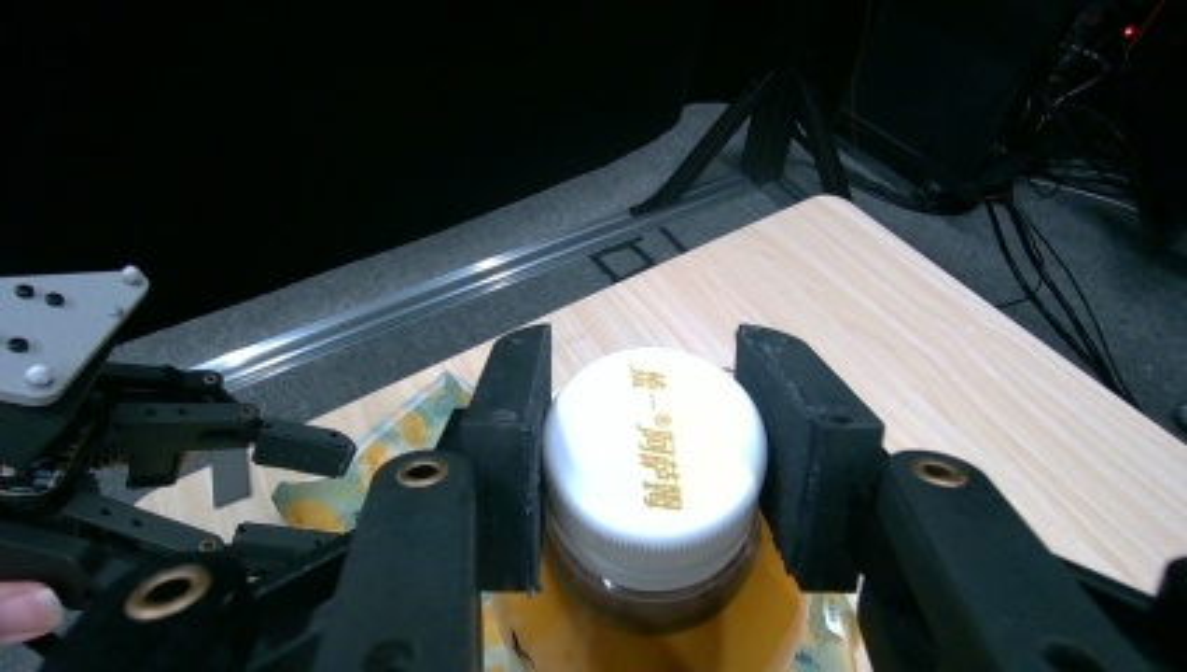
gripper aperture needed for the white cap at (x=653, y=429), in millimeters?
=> 29 mm or so.
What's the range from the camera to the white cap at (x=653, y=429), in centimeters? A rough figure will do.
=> Looks like 8 cm.
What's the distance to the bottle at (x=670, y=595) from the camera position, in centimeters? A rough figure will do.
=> Looks like 8 cm.
